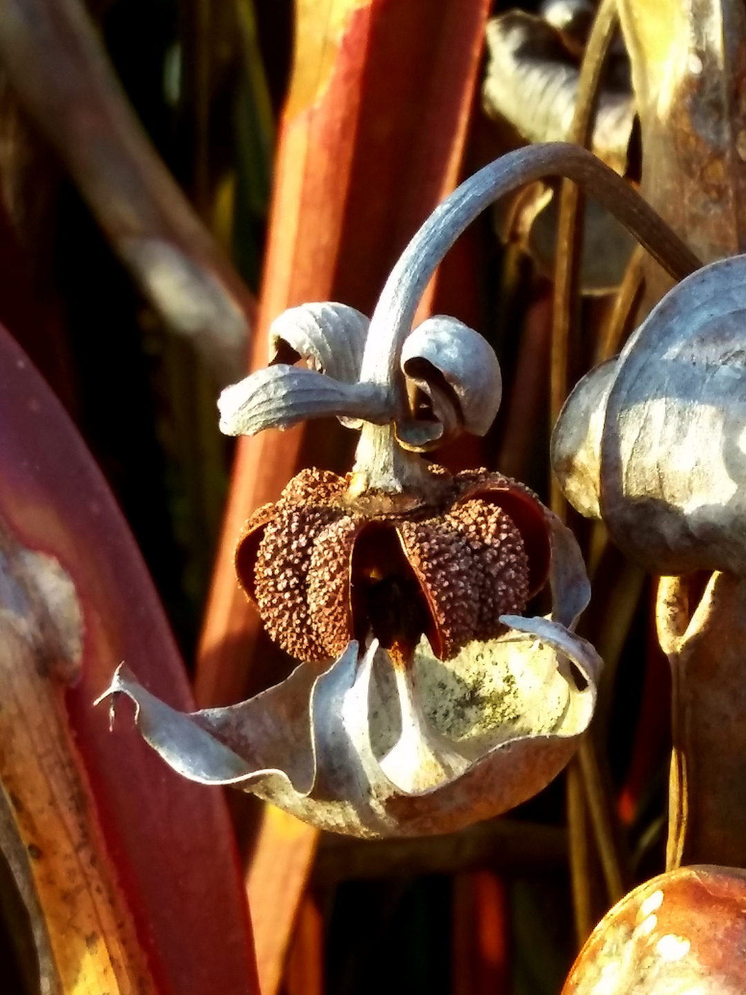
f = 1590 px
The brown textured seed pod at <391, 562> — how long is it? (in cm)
2.0
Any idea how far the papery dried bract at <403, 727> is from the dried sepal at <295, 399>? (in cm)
3.1
